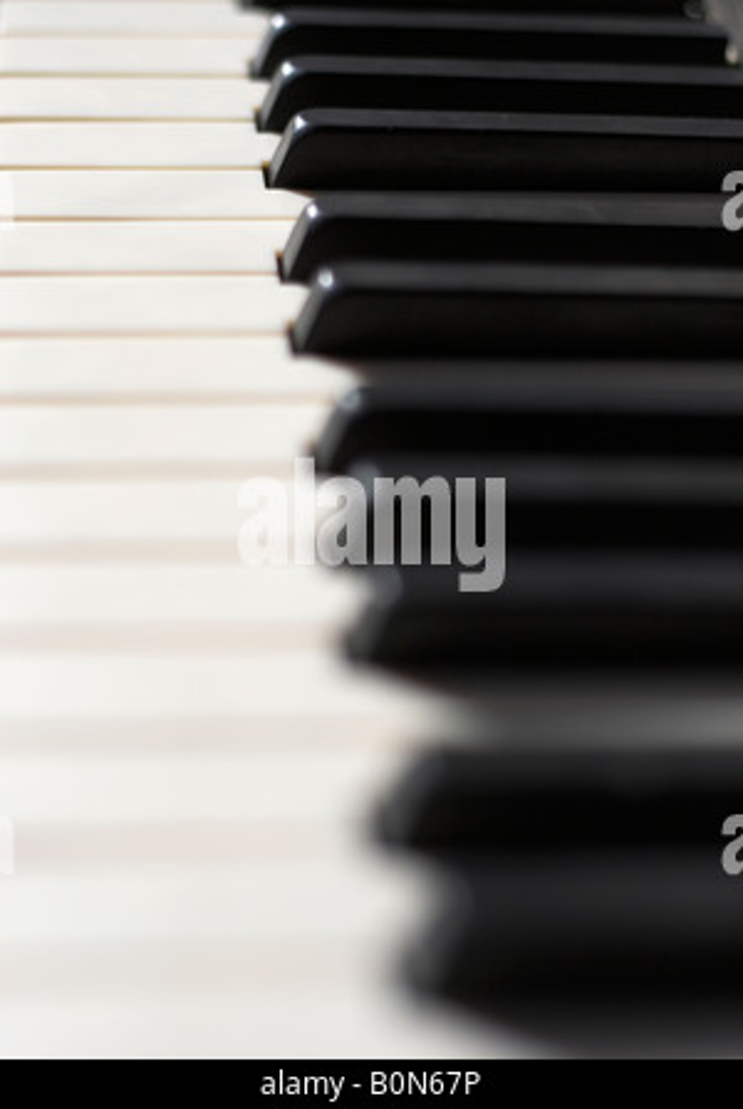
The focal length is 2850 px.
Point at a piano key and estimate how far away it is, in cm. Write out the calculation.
Pixel: (481, 38)
Edges: (268, 33), (724, 43)
Span in pixels = sqrt((724 - 268)**2 + (43 - 33)**2) = 456 px
Real span ~ 9.0 cm
Depth = focal length * real span / span in pixels = 2850 * 9.0 / 456 = 56.2 cm
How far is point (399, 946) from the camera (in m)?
0.363
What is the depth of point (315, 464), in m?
0.441
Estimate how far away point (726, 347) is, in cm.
46.9
